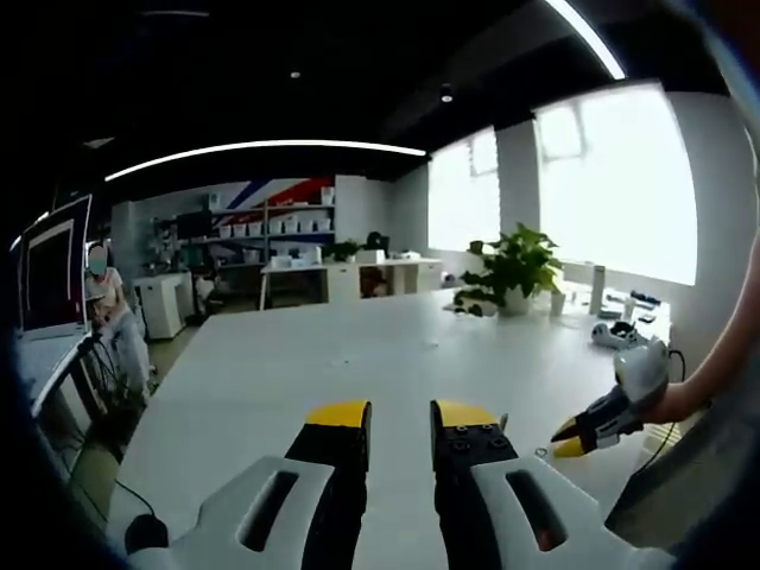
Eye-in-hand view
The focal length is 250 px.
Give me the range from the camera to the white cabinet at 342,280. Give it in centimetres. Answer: Roughly 293.6 centimeters
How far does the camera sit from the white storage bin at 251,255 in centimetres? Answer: Roughly 393.1 centimeters
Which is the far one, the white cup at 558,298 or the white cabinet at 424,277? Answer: The white cabinet
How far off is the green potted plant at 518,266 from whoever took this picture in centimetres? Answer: Roughly 91.0 centimeters
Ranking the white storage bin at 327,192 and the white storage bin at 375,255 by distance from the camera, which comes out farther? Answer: The white storage bin at 327,192
